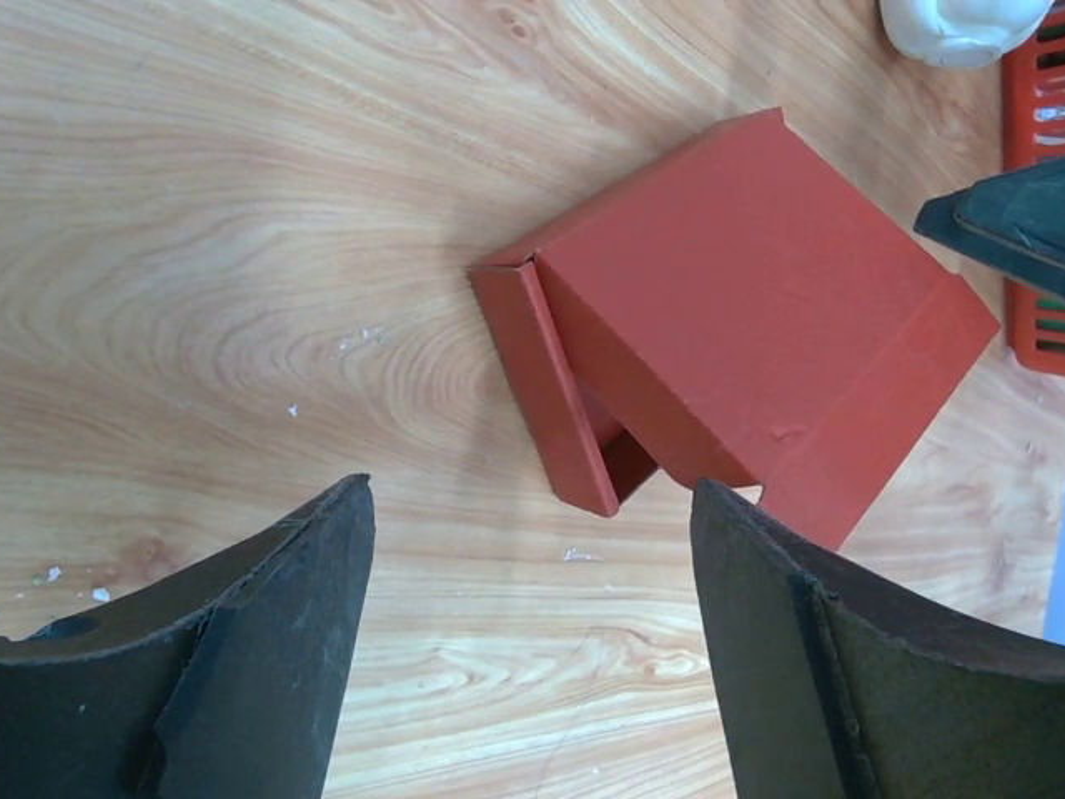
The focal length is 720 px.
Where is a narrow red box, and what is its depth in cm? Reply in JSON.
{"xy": [743, 340], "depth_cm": 19.0}
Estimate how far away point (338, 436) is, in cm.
18.0
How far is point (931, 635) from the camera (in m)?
0.07
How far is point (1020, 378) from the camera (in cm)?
52.7
